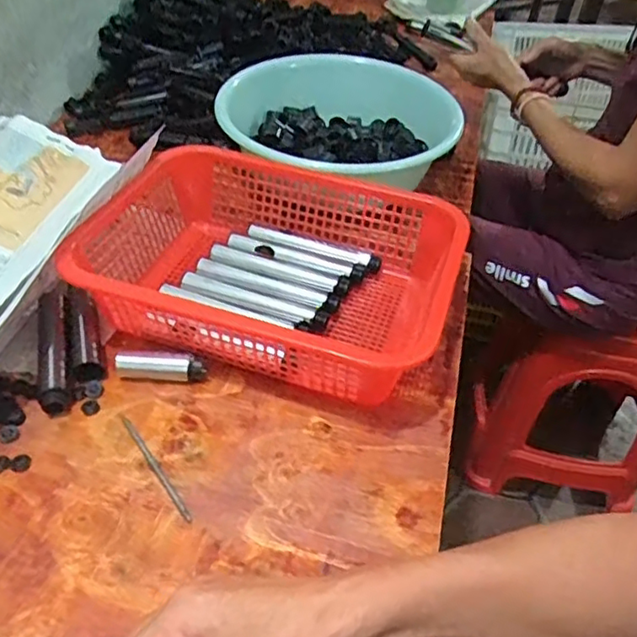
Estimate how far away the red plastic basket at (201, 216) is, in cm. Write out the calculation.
Edge pixels: (70, 234), (441, 339)
True size parallel to the image plane ≈ 38.4 cm
Size in pixels = sqrt((441 - 70)^2 + (339 - 234)^2) = 386 px
Focal length ≈ 610 px
Depth = focal length * true size / size in pixels = 610 * 38.4 / 386 = 60.7 cm
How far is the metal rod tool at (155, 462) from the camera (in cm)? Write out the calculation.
Edge pixels: (121, 415), (190, 522)
True size parallel to the image plane ≈ 10.2 cm
Size in pixels = sqrt((190 - 121)^2 + (522 - 415)^2) = 127 px
Depth = focal length * true size / size in pixels = 610 * 10.2 / 127 = 49.0 cm
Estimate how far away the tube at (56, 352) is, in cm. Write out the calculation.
Edge pixels: (45, 292), (57, 415)
True size parallel to the image plane ≈ 11.4 cm
Size in pixels = sqrt((57 - 45)^2 + (415 - 292)^2) = 124 px
Depth = focal length * true size / size in pixels = 610 * 11.4 / 124 = 56.1 cm
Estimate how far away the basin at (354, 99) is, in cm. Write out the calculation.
Edge pixels: (219, 89), (460, 139)
True size parallel to the image plane ≈ 31.3 cm
Size in pixels = sqrt((460 - 219)^2 + (139 - 89)^2) = 246 px
Depth = focal length * true size / size in pixels = 610 * 31.3 / 246 = 77.6 cm
